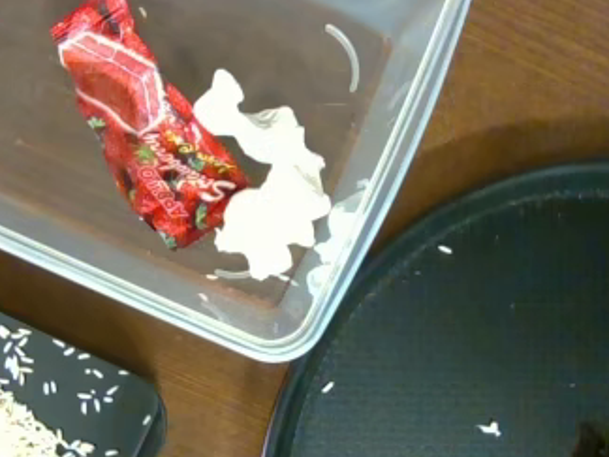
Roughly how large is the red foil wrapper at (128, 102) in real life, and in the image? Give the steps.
Physical span ~ 12.8 cm
Opposite edges: (70, 16), (213, 228)
Apparent span = sqrt((213 - 70)**2 + (228 - 16)**2) = 256 px
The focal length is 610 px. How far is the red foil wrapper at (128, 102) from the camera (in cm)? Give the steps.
Distance = focal length * physical span / apparent span = 610 * 12.8 / 256 = 30.5 cm
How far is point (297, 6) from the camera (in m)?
0.33
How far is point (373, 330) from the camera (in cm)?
31.9
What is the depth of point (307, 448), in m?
0.32
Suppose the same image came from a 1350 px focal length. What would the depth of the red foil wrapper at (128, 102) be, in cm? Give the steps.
Distance = focal length * physical span / apparent span = 1350 * 12.8 / 256 = 67.5 cm
